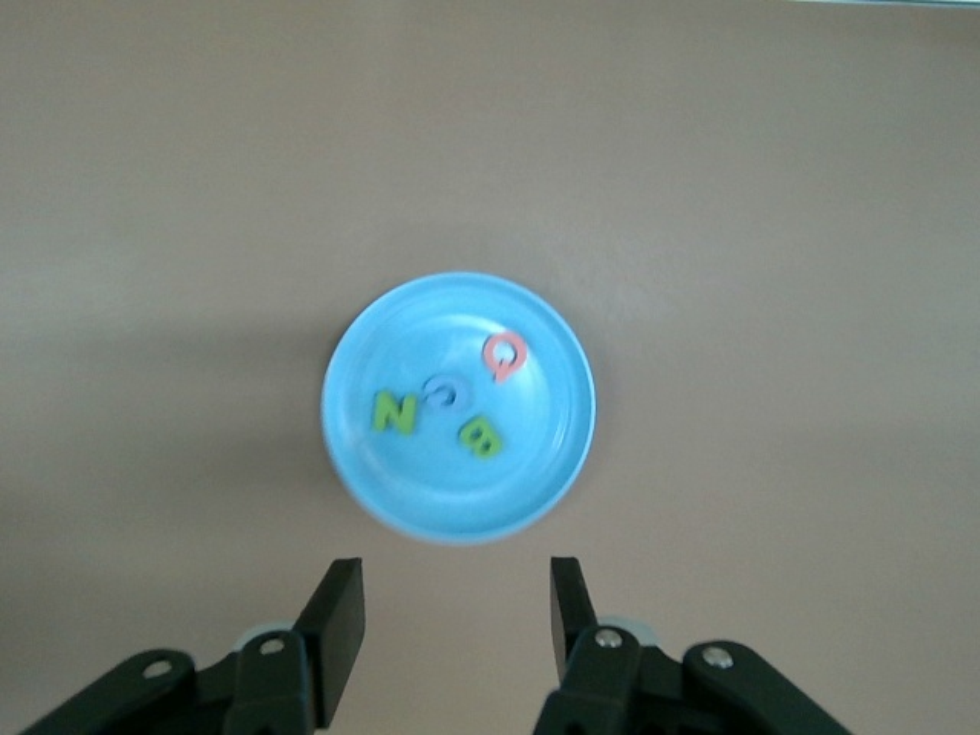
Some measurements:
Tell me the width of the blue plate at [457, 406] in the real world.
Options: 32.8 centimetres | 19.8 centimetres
19.8 centimetres
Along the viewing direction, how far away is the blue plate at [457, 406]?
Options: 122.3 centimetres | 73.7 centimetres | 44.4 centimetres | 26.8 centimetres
44.4 centimetres
